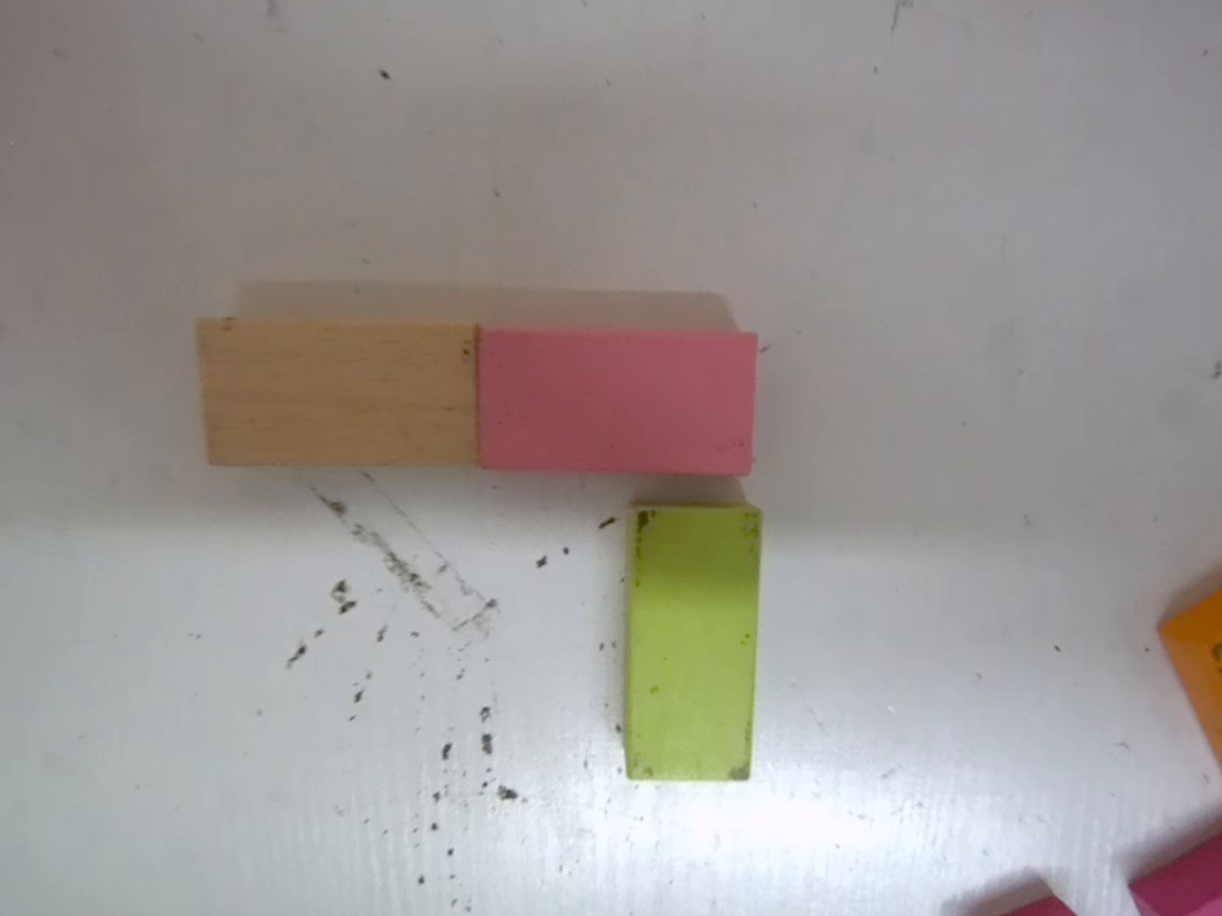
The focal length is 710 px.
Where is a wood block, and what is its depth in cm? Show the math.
Pixel: (320, 392)
Edges: (203, 392), (475, 392)
Size in the image = 475 - 203 = 272 px
Physical size ≈ 5.8 cm
Distance from the camera = focal length × physical size / size in the image = 710 × 5.8 / 272 = 15.1 cm
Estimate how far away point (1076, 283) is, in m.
0.161
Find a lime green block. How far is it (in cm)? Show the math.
Pixel: (695, 547)
Edges: (689, 779), (696, 507)
Size in the image = √((696 - 689)² + (779 - 507)²) = 272 px
Physical size ≈ 5.9 cm
Distance from the camera = focal length × physical size / size in the image = 710 × 5.9 / 272 = 15.4 cm
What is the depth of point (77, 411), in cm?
16.5
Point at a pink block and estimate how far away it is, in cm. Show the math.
Pixel: (639, 401)
Edges: (479, 398), (754, 404)
Size in the image = √((754 - 479)² + (404 - 398)²) = 275 px
Physical size ≈ 5.9 cm
Distance from the camera = focal length × physical size / size in the image = 710 × 5.9 / 275 = 15.2 cm
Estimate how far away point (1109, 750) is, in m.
0.182
